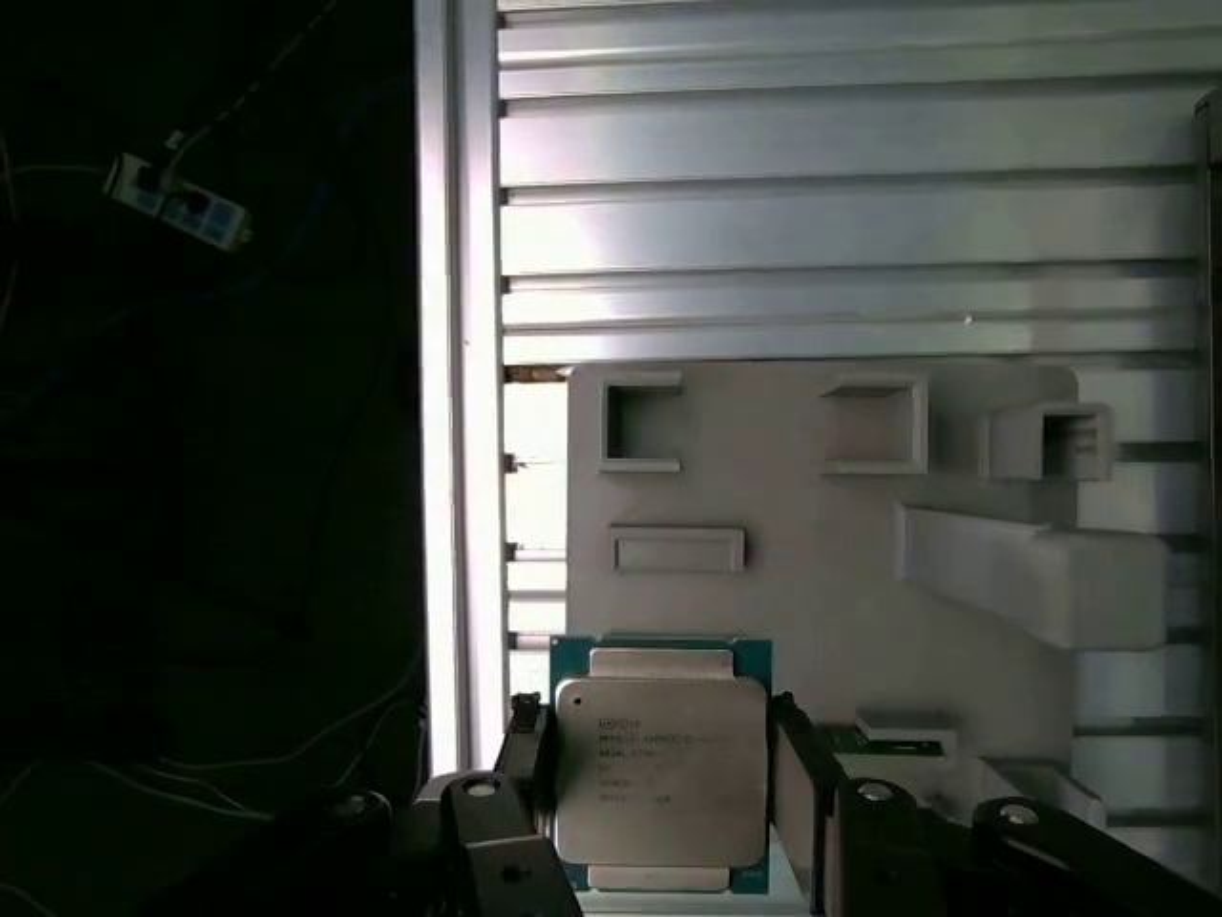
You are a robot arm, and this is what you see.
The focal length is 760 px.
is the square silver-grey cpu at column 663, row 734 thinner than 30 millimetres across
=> No.
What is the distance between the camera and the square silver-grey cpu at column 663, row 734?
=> 14.9 centimetres, roughly.
